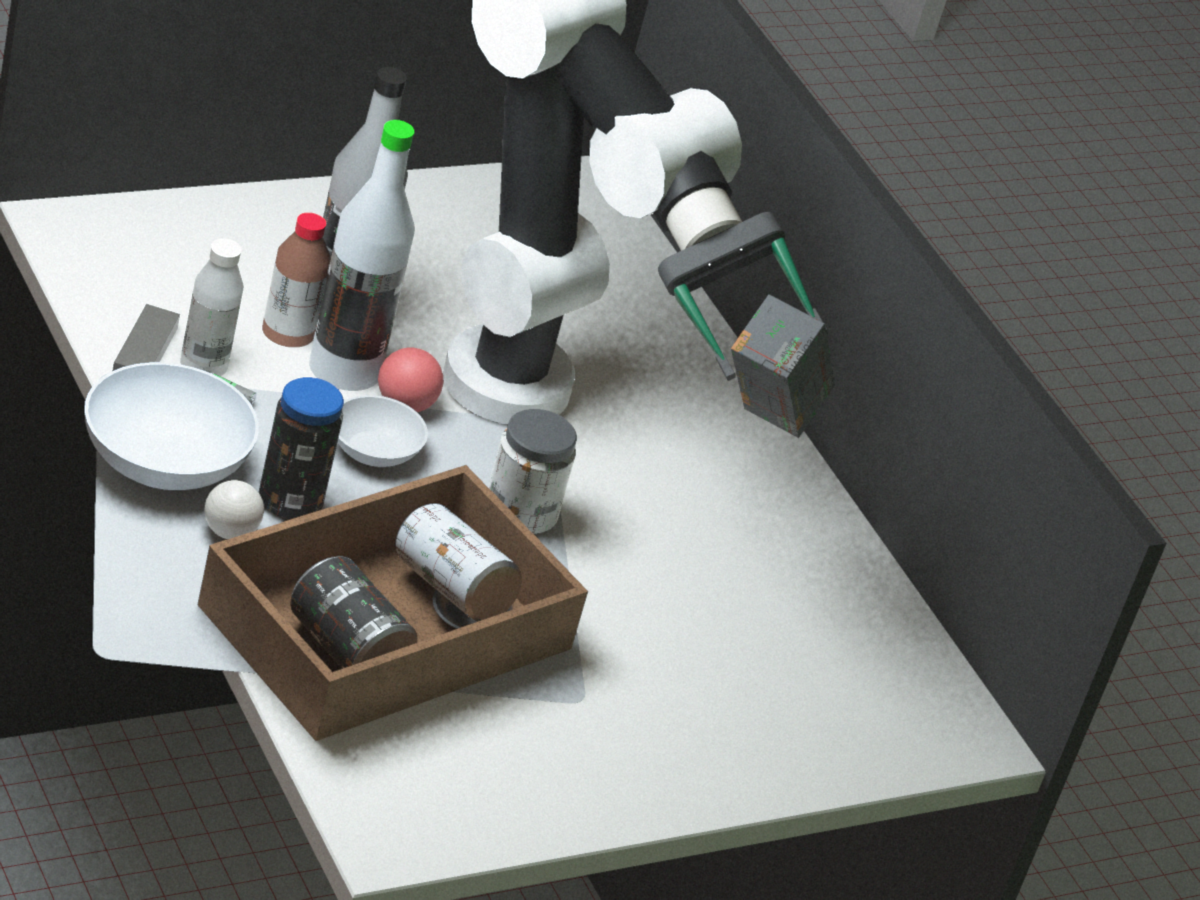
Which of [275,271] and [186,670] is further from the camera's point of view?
[186,670]

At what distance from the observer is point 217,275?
3.510 m

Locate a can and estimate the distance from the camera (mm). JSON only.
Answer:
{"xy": [348, 613], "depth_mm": 3244}

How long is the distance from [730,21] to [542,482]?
0.622 meters

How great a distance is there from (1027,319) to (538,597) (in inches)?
87.69

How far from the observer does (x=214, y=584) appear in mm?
3278

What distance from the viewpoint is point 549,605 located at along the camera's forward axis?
330.9 cm

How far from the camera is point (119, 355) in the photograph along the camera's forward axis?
354.5 centimetres

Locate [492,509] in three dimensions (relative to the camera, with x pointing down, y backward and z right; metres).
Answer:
(0.058, -3.411, -0.104)

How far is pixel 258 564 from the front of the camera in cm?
331.7

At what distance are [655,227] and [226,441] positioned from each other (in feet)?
2.276

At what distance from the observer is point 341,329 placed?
11.713ft

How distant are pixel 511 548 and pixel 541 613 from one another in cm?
11.4

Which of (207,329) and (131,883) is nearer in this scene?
(207,329)

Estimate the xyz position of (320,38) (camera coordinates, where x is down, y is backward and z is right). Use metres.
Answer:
(-0.440, -3.772, -0.299)

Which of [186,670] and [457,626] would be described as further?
[186,670]

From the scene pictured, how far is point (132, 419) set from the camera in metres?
3.486

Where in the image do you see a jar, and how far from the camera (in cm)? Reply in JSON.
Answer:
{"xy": [301, 447], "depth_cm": 337.5}

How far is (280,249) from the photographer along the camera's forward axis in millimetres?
3602
